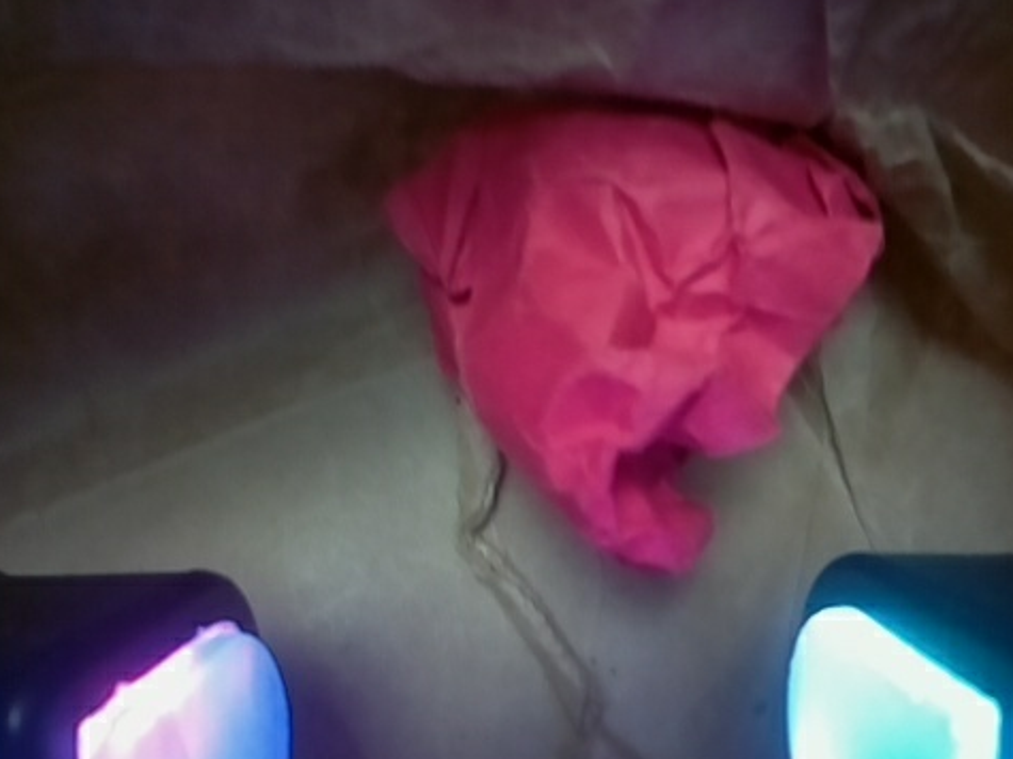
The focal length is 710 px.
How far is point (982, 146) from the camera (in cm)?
6.8
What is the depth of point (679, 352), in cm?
6.2
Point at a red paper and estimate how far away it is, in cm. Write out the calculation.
Pixel: (638, 273)
Endpoints: (501, 444), (705, 119)
Size in pixels = √((705 − 501)² + (444 − 119)²) = 384 px
Actual size ≈ 3.8 cm
Distance from the camera = focal length × actual size ÷ size in pixels = 710 × 3.8 ÷ 384 = 7.0 cm
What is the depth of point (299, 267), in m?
0.103
